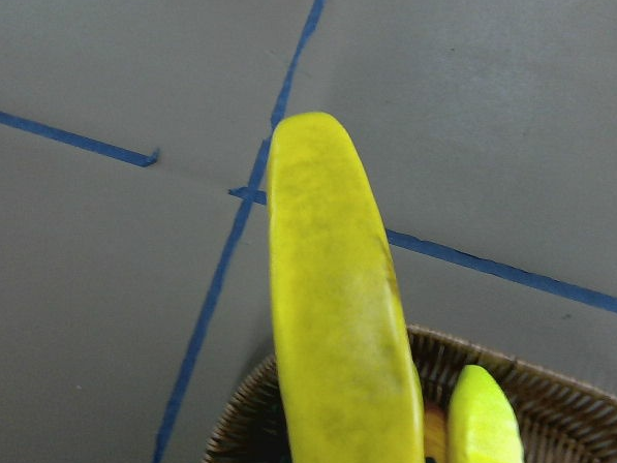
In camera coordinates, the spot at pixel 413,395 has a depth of 0.12 meters.
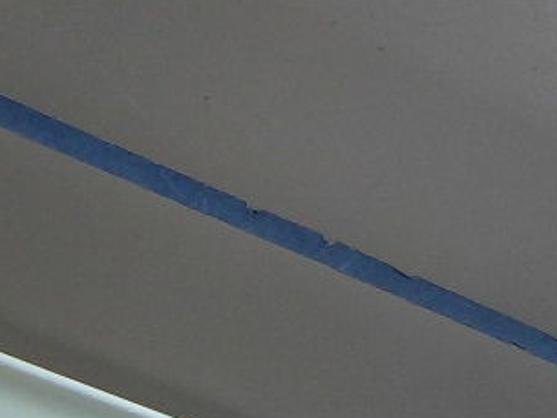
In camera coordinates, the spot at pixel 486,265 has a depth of 0.33 meters.
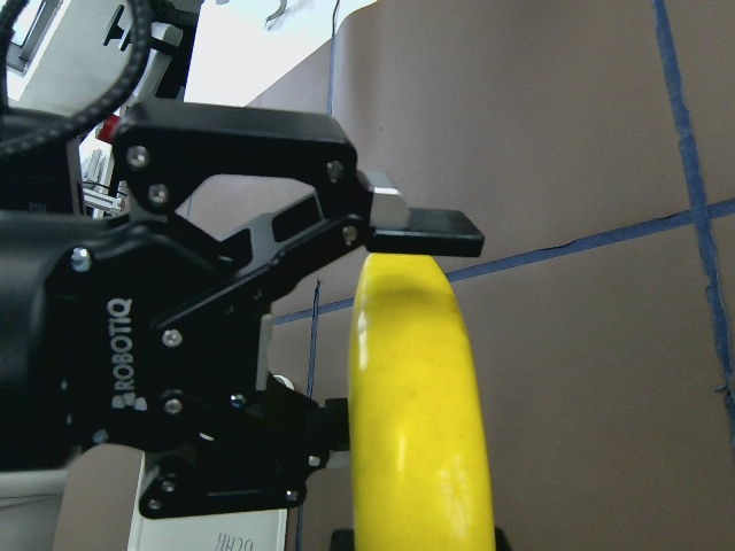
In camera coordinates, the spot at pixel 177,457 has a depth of 0.17 meters.
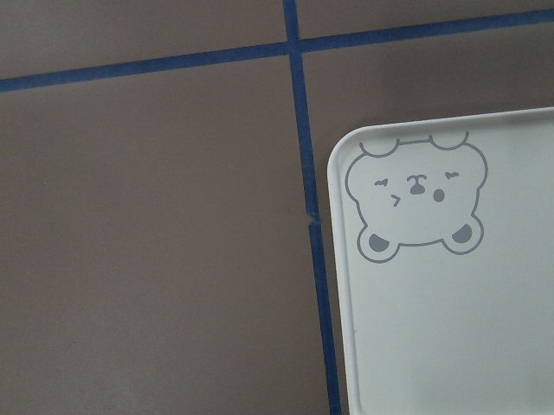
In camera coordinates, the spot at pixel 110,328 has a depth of 0.34 meters.
